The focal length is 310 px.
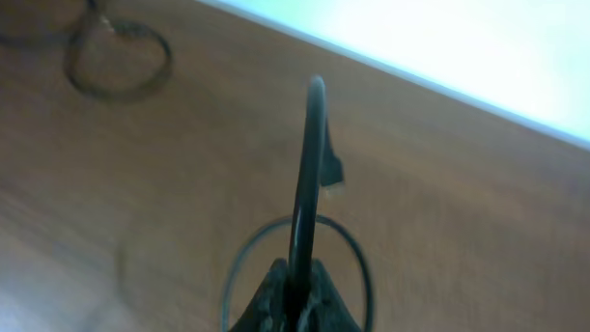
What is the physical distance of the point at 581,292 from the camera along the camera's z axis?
32.2 cm

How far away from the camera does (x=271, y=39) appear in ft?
1.560

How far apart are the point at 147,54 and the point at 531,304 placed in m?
0.579

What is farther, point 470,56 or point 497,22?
point 470,56

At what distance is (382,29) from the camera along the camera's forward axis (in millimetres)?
407

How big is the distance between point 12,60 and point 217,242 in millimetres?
432

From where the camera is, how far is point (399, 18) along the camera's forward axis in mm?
382

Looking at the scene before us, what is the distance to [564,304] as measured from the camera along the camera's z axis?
0.318m

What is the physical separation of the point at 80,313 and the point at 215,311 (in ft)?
0.463

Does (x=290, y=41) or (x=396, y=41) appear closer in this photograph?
(x=396, y=41)

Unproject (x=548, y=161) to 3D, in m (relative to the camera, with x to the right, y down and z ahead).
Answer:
(0.316, -0.005, 0.385)

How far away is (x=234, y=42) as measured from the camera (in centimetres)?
47.4

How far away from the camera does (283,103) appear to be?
42.7cm

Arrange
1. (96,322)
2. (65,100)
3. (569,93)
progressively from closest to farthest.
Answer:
(96,322) → (569,93) → (65,100)

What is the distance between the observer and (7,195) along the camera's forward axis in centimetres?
37.8

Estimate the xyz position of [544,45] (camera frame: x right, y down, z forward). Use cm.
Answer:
(26.3, -12.7, 32.6)

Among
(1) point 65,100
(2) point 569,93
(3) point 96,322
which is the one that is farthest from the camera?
(1) point 65,100

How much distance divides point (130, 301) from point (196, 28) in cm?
39.2

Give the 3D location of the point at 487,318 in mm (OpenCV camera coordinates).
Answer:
(195, 155, 314)

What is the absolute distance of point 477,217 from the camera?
1.173ft

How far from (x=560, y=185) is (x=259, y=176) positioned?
36.3 centimetres

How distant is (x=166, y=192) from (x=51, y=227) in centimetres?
13.5

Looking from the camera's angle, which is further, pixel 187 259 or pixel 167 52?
pixel 167 52
